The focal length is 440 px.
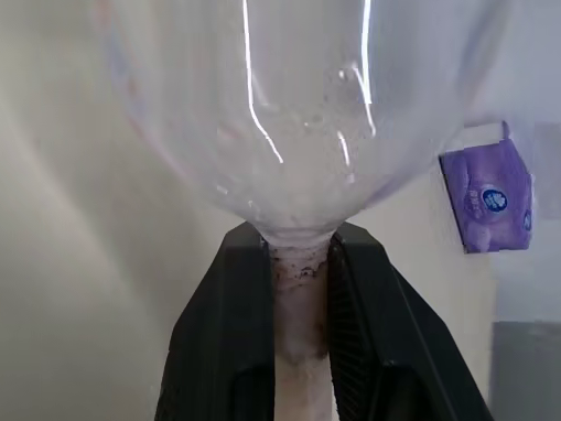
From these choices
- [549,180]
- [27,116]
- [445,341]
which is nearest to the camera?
[445,341]

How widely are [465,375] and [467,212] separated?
0.43 metres

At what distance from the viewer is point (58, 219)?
0.10 meters

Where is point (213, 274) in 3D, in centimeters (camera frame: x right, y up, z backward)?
(-1.1, -1.0, -7.1)

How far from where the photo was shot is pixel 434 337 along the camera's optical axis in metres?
0.07

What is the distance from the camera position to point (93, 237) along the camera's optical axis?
0.359 feet

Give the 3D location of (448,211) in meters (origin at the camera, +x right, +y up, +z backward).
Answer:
(0.169, 0.000, -0.455)

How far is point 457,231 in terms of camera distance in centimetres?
47.6

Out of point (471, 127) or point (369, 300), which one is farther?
point (471, 127)

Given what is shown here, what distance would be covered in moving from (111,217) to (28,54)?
0.05 meters

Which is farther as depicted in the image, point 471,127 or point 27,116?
point 471,127

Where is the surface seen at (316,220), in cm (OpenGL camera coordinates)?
(0.7, -0.2, -8.4)

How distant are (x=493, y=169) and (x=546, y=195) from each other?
7.4 centimetres

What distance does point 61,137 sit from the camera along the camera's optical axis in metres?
0.11

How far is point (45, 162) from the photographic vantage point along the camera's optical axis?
0.338ft

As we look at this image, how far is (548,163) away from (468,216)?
8.9 cm

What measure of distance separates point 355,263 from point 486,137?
1.426 ft

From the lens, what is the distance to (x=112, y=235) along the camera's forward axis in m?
0.11

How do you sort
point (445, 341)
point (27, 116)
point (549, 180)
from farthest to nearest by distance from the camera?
point (549, 180)
point (27, 116)
point (445, 341)

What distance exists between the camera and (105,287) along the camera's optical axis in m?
0.11

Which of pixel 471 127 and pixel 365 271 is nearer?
pixel 365 271

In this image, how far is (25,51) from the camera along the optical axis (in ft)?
0.34
